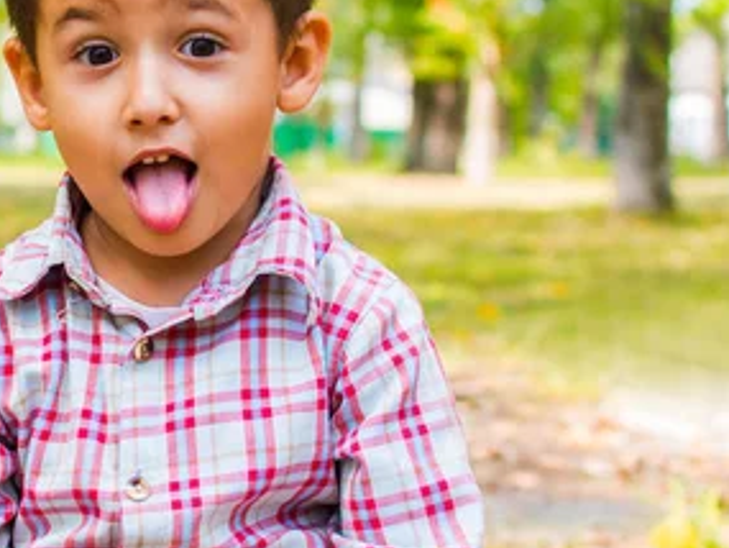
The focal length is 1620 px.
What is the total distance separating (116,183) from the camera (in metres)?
1.88

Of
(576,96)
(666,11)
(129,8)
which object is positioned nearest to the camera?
(129,8)

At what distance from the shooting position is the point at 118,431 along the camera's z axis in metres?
1.88

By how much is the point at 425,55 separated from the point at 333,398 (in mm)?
25460

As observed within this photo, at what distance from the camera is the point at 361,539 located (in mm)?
1899

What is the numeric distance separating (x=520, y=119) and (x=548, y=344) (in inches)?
1609

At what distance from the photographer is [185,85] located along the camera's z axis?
1850 millimetres

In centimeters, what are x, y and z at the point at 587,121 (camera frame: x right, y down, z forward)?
(566, -387, 4113)

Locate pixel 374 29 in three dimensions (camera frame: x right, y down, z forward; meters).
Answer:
(0.17, -4.18, 27.59)

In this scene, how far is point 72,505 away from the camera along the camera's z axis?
1.90m

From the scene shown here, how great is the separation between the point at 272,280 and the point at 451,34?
23.7m

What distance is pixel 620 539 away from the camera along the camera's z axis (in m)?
3.90

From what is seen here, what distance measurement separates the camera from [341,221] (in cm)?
1564

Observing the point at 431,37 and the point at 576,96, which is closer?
the point at 431,37

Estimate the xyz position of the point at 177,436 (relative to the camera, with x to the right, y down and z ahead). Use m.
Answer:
(-0.22, 0.19, 1.88)

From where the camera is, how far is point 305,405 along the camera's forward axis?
191cm

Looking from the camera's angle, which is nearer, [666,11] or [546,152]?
[666,11]

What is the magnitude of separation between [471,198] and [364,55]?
43.6 ft

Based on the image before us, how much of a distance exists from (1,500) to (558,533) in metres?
2.28

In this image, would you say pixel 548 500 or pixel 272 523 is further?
pixel 548 500

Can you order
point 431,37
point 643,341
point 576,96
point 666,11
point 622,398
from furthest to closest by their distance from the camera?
point 576,96 > point 431,37 > point 666,11 > point 643,341 > point 622,398

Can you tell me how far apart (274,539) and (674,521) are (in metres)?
1.79

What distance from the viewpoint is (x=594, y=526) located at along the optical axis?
13.5 ft
